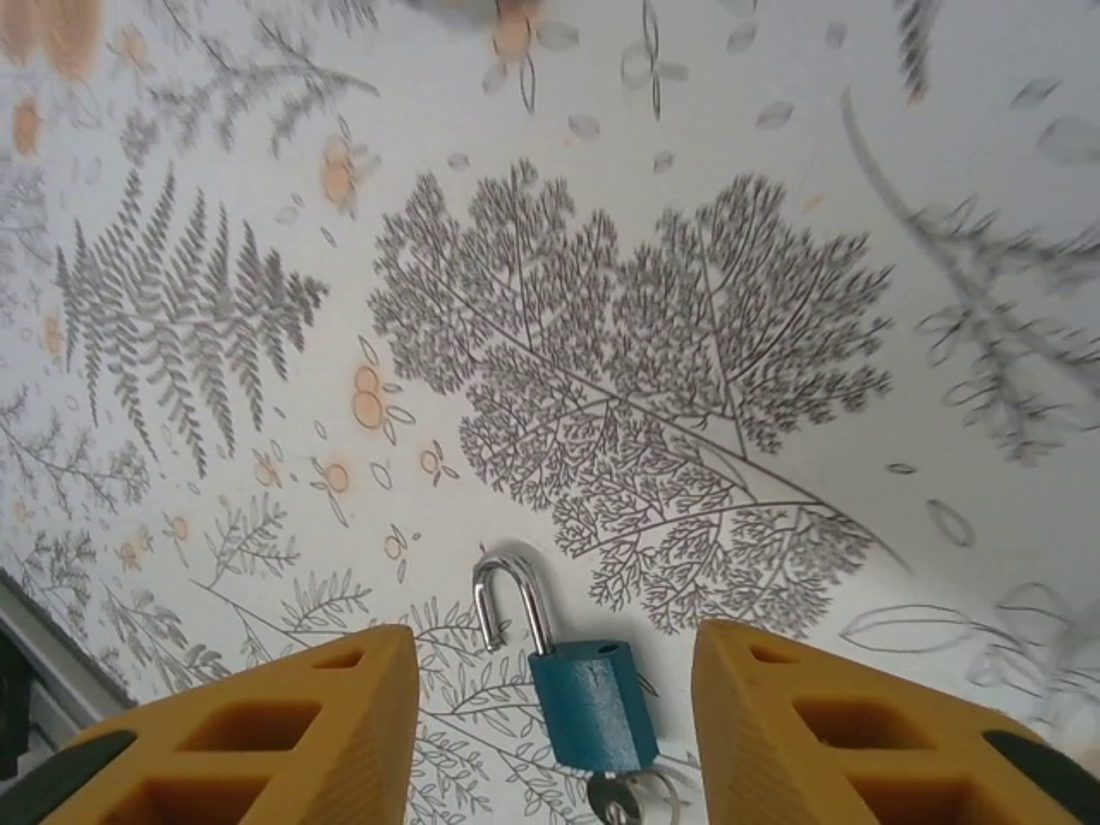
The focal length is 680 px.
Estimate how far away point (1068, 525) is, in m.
0.102
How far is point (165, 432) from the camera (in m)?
0.237
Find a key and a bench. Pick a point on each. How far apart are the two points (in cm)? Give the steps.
Key: pixel (614, 796), depth ≈ 14.7 cm
Bench: pixel (688, 258), depth ≈ 12.9 cm
Gap in the image plane ≈ 11.4 cm
Depth gap = 14.7 - 12.9 = 1.8 cm
Distance = √(gap in the image plane² + depth gap²) = √(11.4² + 1.8²) = 11.5 cm
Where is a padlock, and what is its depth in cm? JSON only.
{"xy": [593, 702], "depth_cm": 14.1}
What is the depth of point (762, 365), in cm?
12.4
